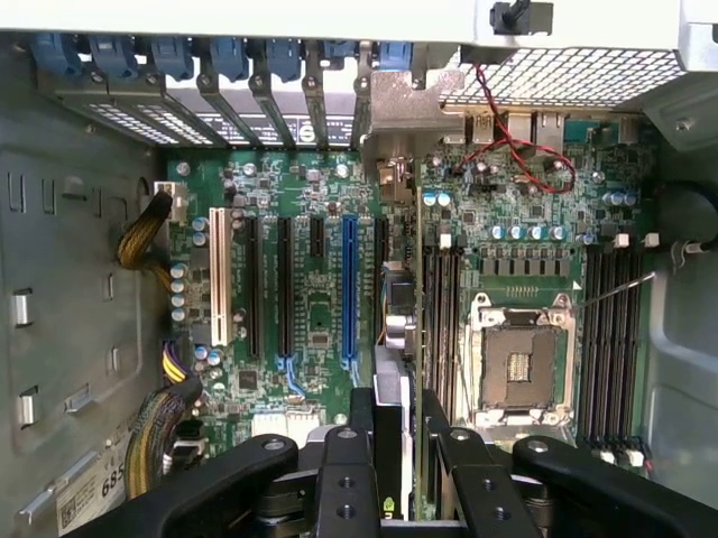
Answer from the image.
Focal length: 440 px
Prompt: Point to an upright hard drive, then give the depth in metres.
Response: The camera can't see the upright hard drive from here.

Prompt: Distance of pixel x=49, y=452 from the lens? Answer in a sentence.
Response: Pixel x=49, y=452 lies at roughly 0.177m from the camera.

